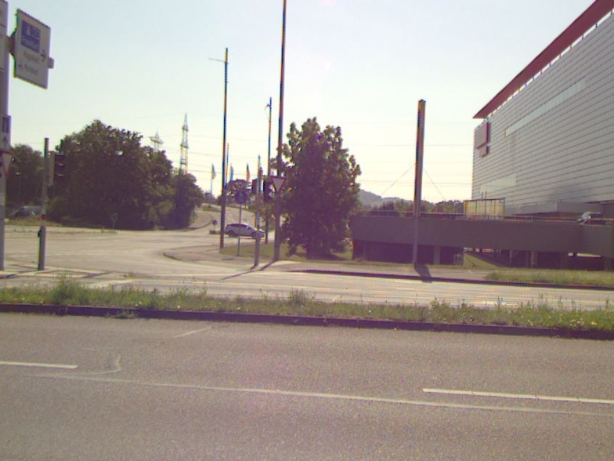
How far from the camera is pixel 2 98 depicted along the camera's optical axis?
20.2 m

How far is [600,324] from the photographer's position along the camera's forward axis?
9975 mm

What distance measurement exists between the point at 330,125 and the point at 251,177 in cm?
1674

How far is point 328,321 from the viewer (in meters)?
10.3

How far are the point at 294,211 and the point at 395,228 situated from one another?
847 cm

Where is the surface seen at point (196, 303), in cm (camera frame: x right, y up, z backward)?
(-153, -96, -1071)

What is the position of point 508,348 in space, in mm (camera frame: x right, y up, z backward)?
(2246, -1258, -8620)

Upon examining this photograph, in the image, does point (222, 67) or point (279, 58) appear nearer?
point (279, 58)

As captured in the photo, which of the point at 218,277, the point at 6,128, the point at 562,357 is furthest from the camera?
the point at 6,128

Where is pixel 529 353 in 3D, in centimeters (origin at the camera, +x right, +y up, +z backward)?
(247, -130, -857)

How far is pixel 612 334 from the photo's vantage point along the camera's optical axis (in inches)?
389

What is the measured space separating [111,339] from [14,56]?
14.7 meters

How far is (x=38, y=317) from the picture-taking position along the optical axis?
9940 mm

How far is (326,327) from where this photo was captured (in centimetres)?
997

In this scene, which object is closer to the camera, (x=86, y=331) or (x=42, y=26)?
(x=86, y=331)

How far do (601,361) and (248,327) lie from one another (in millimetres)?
4123

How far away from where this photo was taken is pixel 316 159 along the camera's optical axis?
44.1 m

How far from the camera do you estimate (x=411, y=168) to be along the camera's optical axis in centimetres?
2903

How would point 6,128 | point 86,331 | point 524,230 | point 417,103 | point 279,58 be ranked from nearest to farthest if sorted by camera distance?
point 86,331 < point 6,128 < point 417,103 < point 279,58 < point 524,230

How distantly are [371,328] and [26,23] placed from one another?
15.7 meters

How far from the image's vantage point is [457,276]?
23.9 metres

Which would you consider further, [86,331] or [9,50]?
[9,50]

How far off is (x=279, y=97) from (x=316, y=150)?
13.5 m
